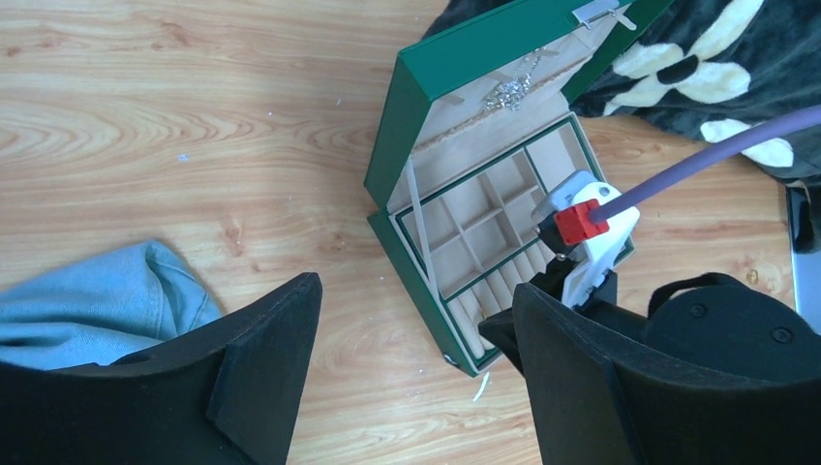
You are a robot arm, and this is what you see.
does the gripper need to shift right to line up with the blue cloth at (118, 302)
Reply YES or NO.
NO.

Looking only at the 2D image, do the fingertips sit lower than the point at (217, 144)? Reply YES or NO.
YES.

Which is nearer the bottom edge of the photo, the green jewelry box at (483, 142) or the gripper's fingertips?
The gripper's fingertips are closer to the bottom edge than the green jewelry box at (483, 142).

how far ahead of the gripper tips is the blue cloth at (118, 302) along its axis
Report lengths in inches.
About 2.8 inches.

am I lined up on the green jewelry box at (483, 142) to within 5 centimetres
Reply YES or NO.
NO.

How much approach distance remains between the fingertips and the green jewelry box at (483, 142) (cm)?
23.1 centimetres or so.

